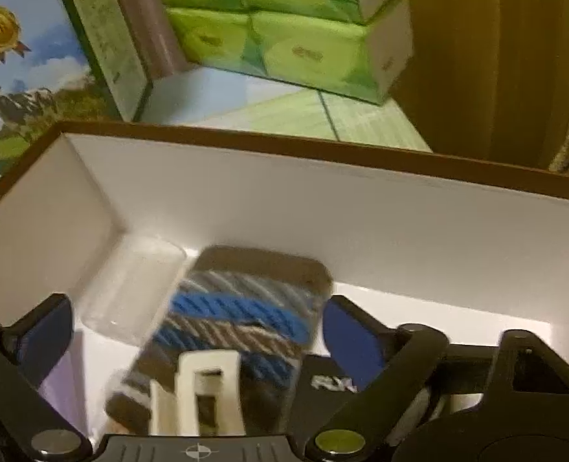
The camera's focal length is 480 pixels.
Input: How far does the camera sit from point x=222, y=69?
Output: 20.7 inches
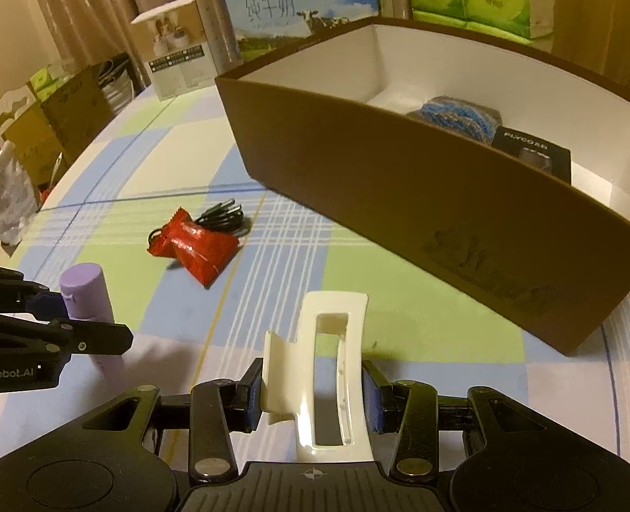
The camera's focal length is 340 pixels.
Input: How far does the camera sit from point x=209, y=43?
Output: 20.4 inches
